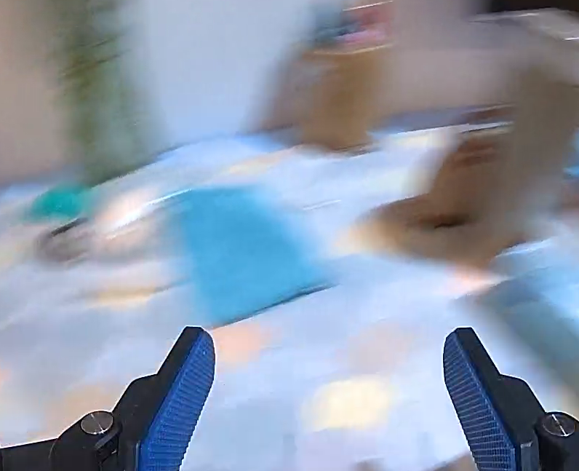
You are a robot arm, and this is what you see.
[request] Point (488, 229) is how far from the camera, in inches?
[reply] Close to 12.7in.
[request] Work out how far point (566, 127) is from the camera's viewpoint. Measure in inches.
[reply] 9.4in.
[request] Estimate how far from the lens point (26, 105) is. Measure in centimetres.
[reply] I'd estimate 40.8cm.
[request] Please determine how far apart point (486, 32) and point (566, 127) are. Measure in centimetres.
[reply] Approximately 35.3cm.
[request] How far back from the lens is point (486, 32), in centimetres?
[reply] 51.3cm, roughly.
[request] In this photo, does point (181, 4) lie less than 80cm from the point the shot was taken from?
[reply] yes
